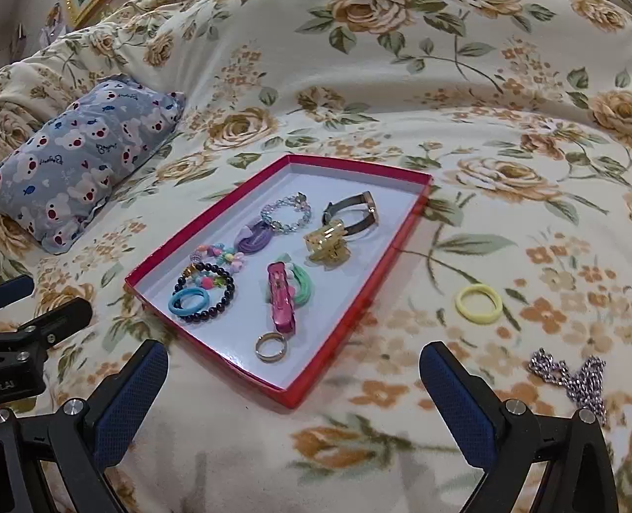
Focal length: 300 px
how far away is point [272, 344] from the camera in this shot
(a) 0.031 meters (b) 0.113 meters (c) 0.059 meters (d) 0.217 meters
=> d
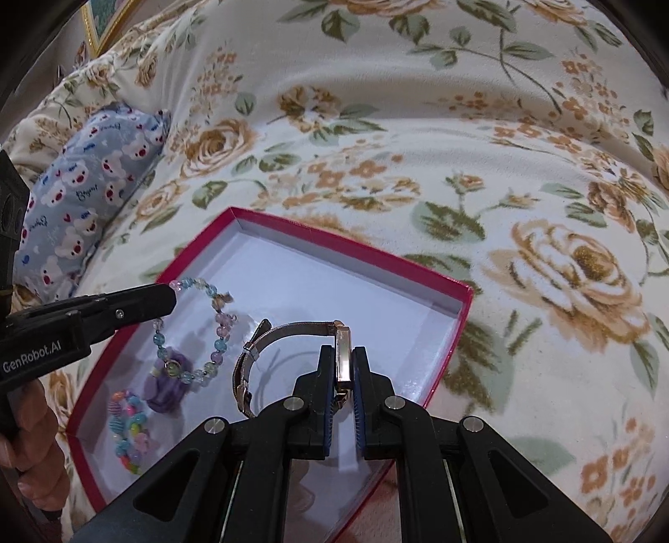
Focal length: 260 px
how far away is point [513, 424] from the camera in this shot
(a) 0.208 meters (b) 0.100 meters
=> b
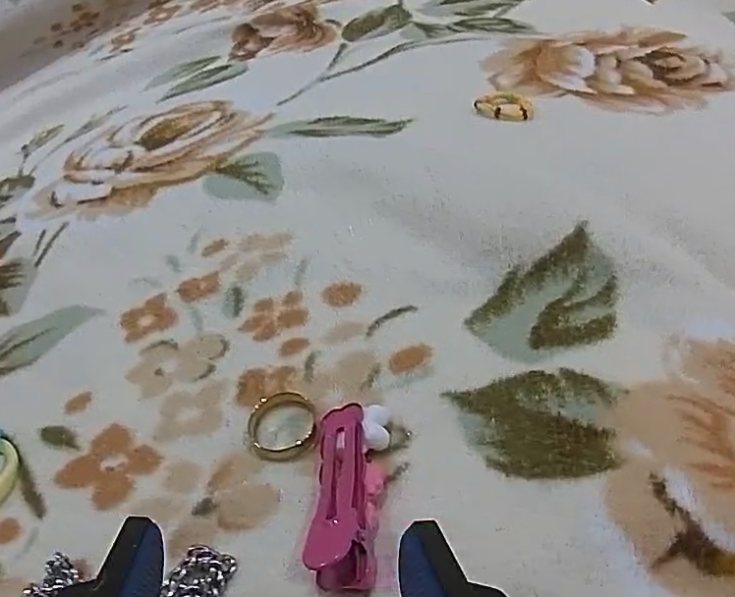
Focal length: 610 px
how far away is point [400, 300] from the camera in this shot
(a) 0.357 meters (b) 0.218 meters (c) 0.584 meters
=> b
